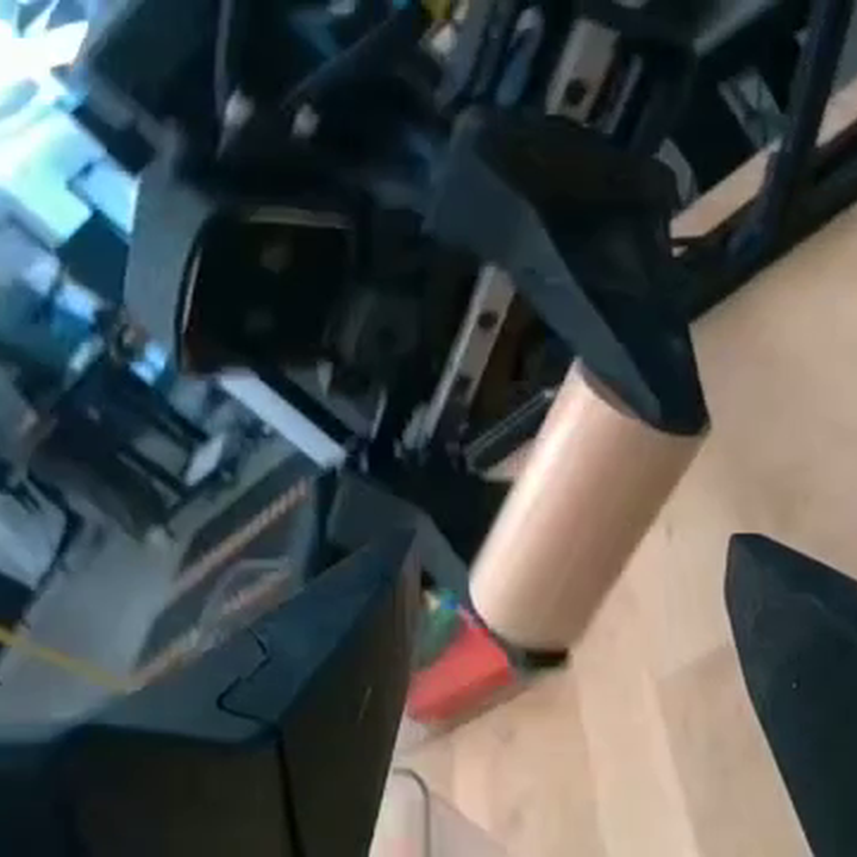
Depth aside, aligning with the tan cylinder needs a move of 0.7 centimetres to the right and 0.1 centimetres up.
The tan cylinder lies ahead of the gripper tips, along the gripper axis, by 3.9 centimetres.
